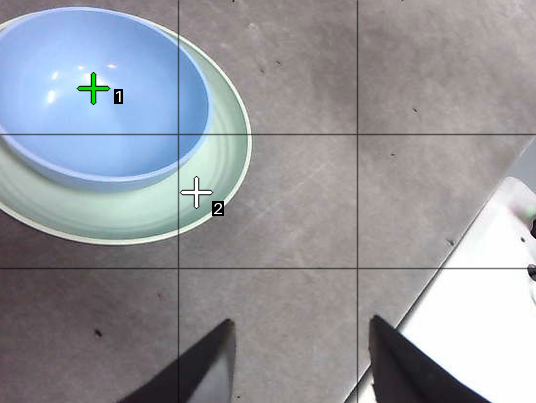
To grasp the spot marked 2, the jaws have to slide left.
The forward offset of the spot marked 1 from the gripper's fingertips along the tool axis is 24.4 cm.
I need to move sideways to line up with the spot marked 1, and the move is 16.0 cm to the left.
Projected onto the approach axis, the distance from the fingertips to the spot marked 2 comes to 21.4 cm.
